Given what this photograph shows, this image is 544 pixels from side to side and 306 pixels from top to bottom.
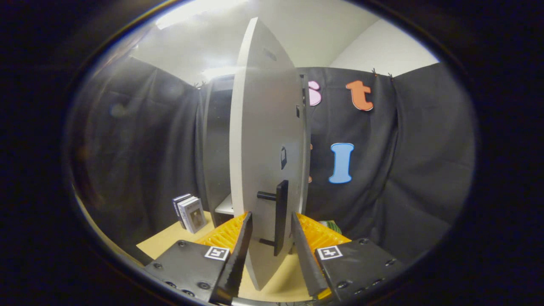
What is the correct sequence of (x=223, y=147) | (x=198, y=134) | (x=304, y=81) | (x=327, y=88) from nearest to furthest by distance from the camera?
1. (x=304, y=81)
2. (x=223, y=147)
3. (x=327, y=88)
4. (x=198, y=134)

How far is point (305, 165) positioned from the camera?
47.5cm

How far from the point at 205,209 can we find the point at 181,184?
33.8 cm

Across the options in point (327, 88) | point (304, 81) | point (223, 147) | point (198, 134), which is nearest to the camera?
point (304, 81)

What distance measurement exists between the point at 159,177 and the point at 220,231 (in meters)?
1.039

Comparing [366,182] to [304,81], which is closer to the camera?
[304,81]

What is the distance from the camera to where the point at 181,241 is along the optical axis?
0.209 ft

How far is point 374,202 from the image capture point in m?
0.832

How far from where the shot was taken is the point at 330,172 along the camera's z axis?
0.893 metres

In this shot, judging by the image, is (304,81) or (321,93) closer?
(304,81)

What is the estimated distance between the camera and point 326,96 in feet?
2.700

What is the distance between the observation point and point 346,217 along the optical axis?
905 mm

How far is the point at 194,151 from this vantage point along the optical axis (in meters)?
1.026

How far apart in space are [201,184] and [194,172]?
0.415ft

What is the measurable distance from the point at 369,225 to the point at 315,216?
529 millimetres

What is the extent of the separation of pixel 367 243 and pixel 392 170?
1018 millimetres

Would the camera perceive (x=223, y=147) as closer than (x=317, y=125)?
Yes

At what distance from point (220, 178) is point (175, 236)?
1.989 ft

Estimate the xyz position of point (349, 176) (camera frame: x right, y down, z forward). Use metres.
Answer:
(0.510, 0.143, 0.859)

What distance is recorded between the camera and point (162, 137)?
778 millimetres

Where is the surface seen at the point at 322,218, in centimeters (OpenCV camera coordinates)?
(37.0, 53.7, 95.7)

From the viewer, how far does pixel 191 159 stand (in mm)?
1008

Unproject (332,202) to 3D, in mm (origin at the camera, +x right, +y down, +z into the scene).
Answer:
(419, 371, 919)
